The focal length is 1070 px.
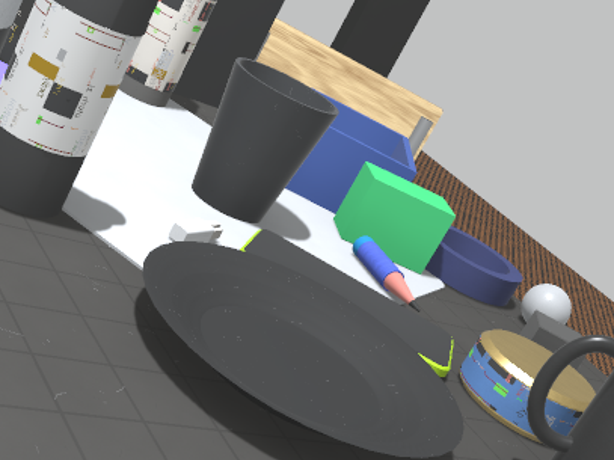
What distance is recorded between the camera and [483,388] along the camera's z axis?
2.223ft

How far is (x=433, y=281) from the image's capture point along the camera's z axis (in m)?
0.88

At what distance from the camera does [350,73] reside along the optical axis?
2197 mm

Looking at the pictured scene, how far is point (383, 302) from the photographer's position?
0.74 metres

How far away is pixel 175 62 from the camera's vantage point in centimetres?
92.3

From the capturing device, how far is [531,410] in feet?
2.00
